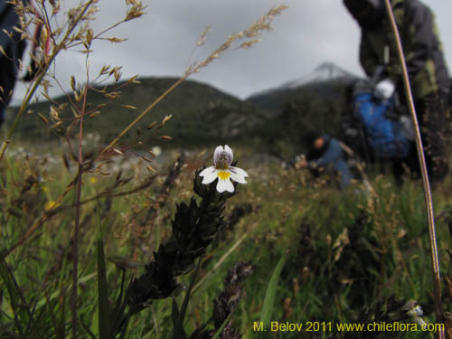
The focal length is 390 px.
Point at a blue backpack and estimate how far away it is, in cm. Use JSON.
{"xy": [381, 127], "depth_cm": 272.6}
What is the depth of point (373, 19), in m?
2.96
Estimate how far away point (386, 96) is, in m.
2.78
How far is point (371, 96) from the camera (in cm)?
286.3
